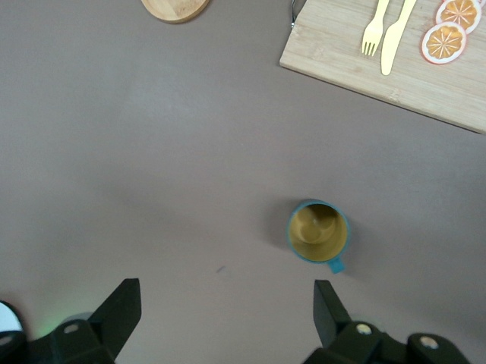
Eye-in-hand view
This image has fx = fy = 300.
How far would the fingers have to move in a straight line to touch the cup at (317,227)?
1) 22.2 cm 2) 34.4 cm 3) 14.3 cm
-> 2
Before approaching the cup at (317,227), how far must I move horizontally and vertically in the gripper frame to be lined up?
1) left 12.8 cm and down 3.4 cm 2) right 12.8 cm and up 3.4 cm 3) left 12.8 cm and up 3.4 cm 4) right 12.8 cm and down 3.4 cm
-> 4
